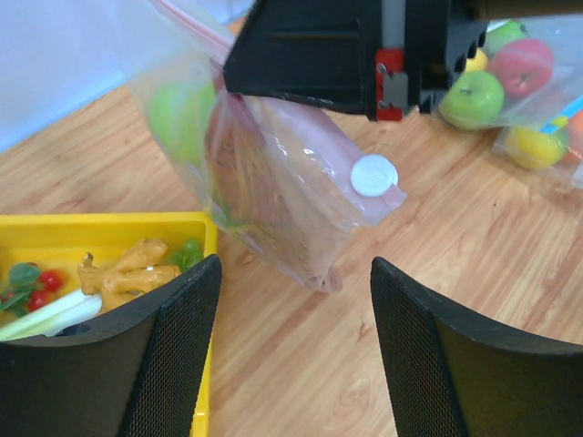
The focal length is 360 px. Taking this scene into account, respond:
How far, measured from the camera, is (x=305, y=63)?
0.426 feet

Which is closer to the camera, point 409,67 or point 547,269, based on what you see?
point 409,67

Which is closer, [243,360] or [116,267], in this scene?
[116,267]

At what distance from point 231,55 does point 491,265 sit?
421 millimetres

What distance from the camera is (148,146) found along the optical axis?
0.494m

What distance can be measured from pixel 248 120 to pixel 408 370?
126mm

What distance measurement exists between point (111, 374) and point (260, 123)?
0.394 ft

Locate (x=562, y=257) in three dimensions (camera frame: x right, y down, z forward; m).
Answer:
(0.343, 0.047, 0.455)

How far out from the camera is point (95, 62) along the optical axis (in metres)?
0.509

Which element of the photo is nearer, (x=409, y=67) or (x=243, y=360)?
(x=409, y=67)

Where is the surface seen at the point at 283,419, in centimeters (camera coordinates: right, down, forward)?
(-1.4, 20.1, 35.7)

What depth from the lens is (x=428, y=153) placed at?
20.34 inches

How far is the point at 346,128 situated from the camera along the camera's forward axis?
1.737ft

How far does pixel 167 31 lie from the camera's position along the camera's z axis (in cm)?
17.0

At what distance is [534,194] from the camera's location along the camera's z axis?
0.495 meters

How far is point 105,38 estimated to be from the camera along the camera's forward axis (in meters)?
0.498

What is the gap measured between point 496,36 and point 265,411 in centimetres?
59.7
